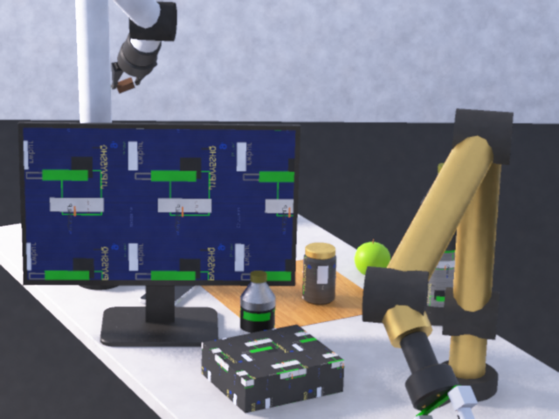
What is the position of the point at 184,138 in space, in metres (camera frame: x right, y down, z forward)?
(-0.172, -0.129, 2.826)

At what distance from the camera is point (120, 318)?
9.746 ft

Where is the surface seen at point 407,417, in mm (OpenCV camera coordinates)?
(216, 352, 2634)

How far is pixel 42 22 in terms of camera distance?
6545 mm

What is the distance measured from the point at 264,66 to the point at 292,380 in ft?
13.506

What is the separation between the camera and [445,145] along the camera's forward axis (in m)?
6.492

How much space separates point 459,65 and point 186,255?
4.006 metres

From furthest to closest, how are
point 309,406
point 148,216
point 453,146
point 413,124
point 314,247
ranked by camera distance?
point 413,124, point 314,247, point 148,216, point 309,406, point 453,146

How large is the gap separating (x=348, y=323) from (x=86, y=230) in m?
0.536

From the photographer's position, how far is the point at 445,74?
6738 millimetres

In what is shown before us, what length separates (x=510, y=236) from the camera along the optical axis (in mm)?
5484

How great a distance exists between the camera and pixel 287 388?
104.68 inches

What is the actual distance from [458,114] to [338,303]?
27.98 inches

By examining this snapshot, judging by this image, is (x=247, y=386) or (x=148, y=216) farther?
(x=148, y=216)

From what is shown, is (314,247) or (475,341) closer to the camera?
(475,341)

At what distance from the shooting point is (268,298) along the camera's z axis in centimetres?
282.4

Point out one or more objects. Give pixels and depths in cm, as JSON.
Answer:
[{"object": "bottle", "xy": [257, 305], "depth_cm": 281.6}, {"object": "monitor", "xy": [158, 216], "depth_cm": 287.3}]

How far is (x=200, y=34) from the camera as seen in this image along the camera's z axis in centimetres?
660.8
